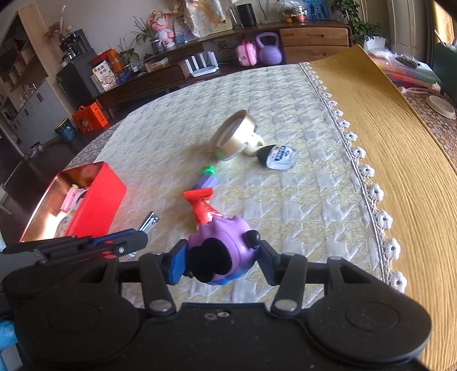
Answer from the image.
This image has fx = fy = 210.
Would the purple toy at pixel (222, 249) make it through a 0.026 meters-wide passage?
No.

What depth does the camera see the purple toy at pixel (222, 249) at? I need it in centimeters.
11.8

